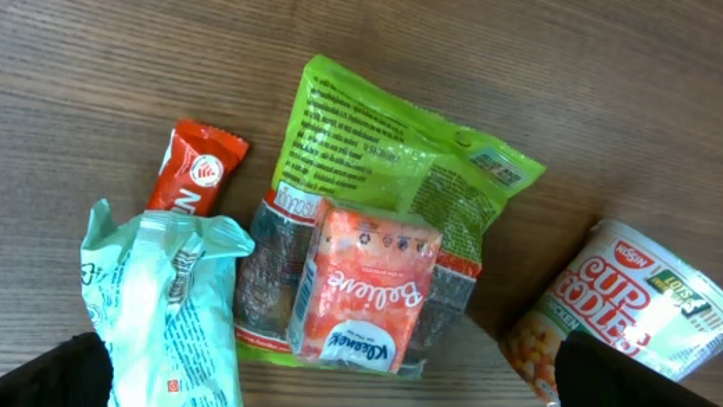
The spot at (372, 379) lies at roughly 28.9 cm from the camera.
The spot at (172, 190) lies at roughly 20.1 cm from the camera.
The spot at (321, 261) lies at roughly 19.3 cm from the camera.
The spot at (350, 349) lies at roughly 20.9 cm from the camera.
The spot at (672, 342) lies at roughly 23.7 cm from the camera.
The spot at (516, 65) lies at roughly 25.8 cm from the camera.
